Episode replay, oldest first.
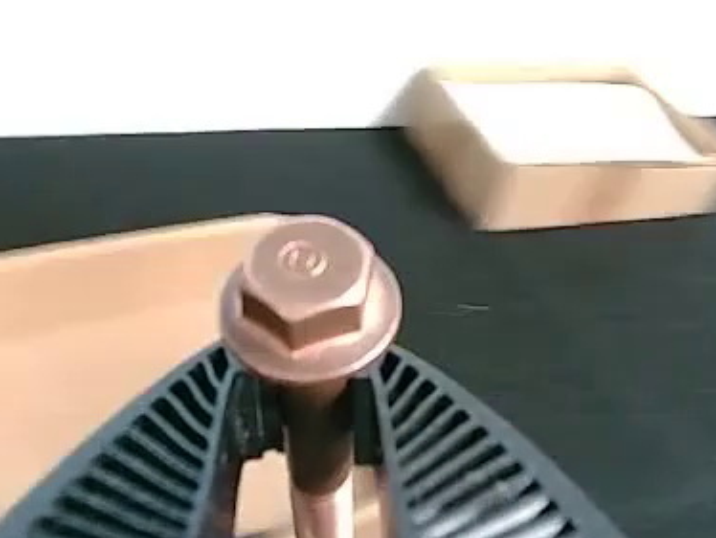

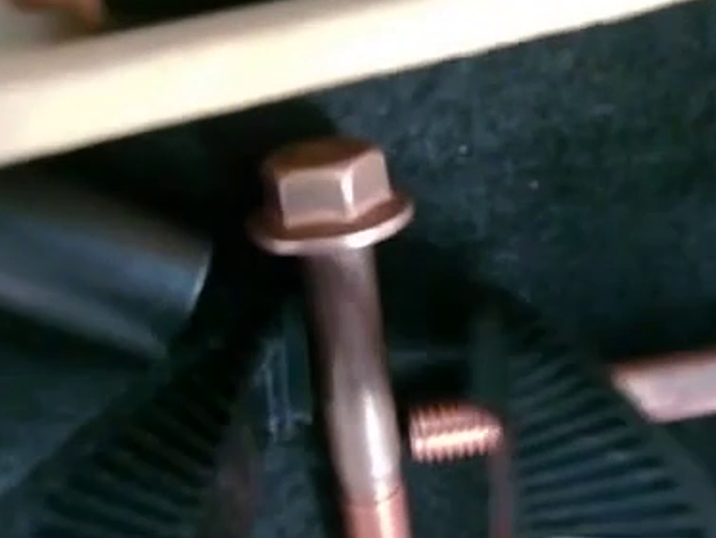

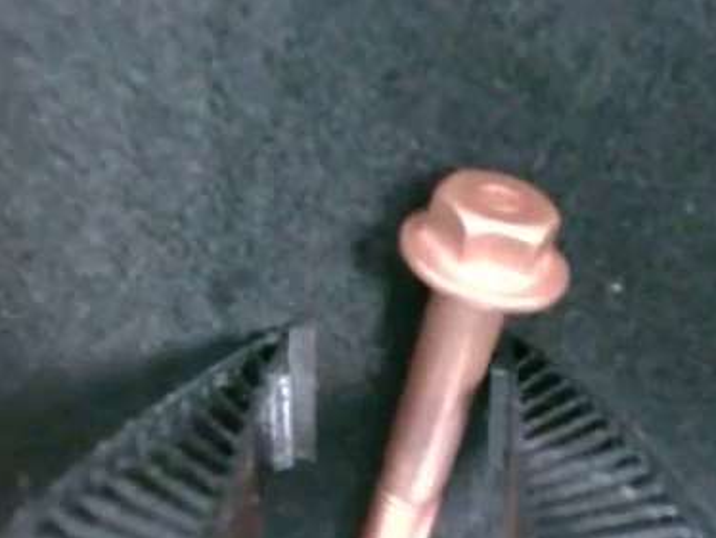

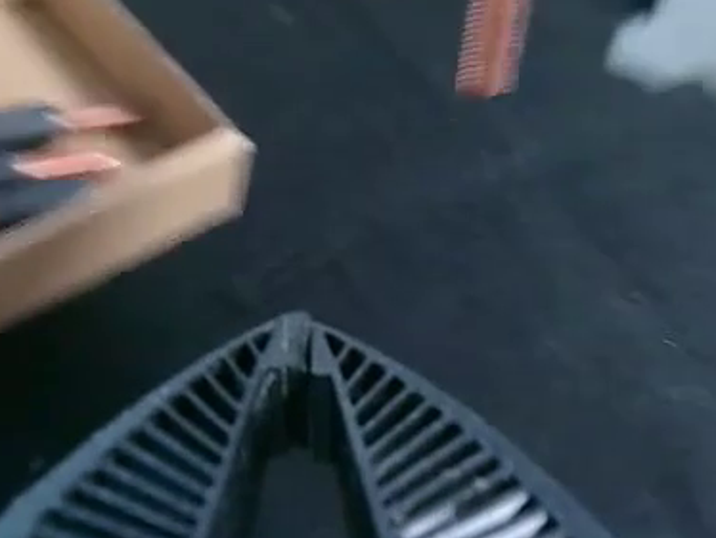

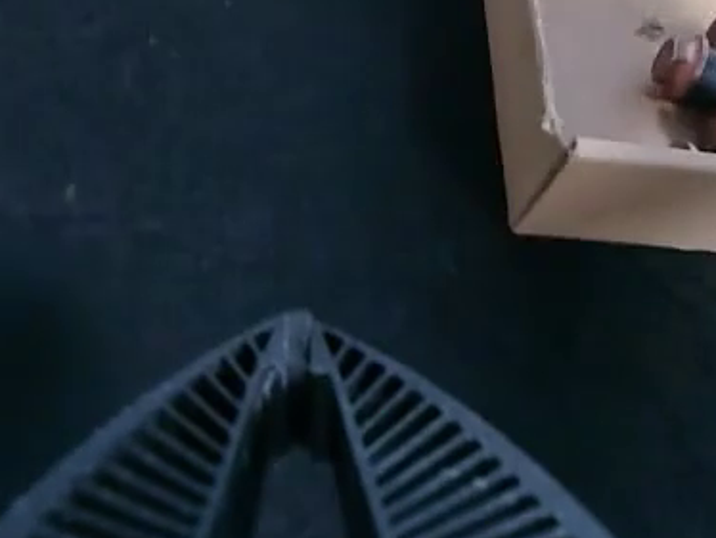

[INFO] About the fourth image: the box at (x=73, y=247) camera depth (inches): 11.5
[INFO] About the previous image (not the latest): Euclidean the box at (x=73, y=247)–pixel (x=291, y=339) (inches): 7.4
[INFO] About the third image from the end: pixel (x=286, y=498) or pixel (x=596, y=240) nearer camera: pixel (x=596, y=240)
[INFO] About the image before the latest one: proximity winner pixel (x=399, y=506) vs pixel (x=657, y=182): pixel (x=399, y=506)
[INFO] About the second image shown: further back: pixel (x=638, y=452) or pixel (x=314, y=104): pixel (x=314, y=104)
